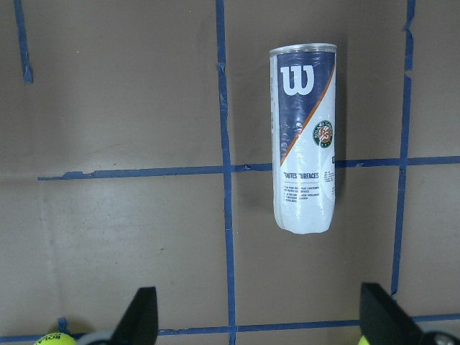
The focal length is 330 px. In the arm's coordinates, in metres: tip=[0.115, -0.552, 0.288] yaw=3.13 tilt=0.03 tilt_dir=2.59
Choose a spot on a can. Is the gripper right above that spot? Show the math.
Can: at (302, 68)
Going straight down, the gripper lands at: (235, 188)
Error right in the image ≈ 0.071 m
Error up in the image ≈ 0.141 m
Image right, in the arm's axes = (cos(yaw), sin(yaw)) = (cos(3.13), sin(3.13)) = (-1.000, 0.012)
Image up, in the arm's axes = (-sin(yaw), cos(yaw)) = (-0.012, -1.000)
Move = error right × image right + error up × image up = 0.071 × (-1.000, 0.012) + 0.141 × (-0.012, -1.000) = (-0.073, -0.140) m
New position = tip + move = (0.115, -0.552) + (-0.073, -0.140) = (0.042, -0.692) m
Distance to move = √((-0.073)² + (-0.140)²) = 0.158 m
Lined up (within 0.02 m)? 0.158 ≥ 0.02, so no
